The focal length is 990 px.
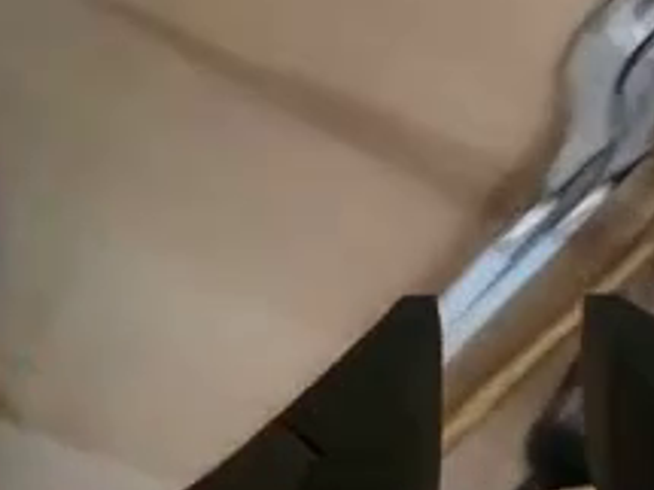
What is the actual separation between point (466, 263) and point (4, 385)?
0.324 feet

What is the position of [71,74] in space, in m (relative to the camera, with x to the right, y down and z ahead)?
(-0.047, -0.032, 0.190)

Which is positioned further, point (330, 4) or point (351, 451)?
point (330, 4)

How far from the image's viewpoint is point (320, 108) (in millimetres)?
192

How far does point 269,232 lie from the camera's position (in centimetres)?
20.1

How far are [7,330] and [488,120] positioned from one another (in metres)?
0.106

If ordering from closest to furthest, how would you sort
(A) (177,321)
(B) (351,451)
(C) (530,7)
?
(B) (351,451) → (C) (530,7) → (A) (177,321)

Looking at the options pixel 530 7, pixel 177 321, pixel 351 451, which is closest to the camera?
pixel 351 451

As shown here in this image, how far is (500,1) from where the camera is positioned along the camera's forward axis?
0.183 metres

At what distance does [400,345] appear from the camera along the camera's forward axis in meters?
0.091

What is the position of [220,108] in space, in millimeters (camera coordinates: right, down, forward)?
(-20, -27, 192)

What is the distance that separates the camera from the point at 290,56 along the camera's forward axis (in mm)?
188

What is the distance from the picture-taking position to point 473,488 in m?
0.223

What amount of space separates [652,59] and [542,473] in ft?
0.311

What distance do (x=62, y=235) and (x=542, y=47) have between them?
0.333ft

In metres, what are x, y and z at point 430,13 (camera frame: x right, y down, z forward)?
(0.020, -0.044, 0.184)

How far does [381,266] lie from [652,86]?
0.214 feet

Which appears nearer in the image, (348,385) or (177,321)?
(348,385)

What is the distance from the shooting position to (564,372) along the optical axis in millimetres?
212

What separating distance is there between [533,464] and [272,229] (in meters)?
0.079

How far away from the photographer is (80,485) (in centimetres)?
22.3

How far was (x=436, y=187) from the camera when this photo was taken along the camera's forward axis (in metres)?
0.197

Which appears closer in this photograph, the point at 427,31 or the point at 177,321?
the point at 427,31
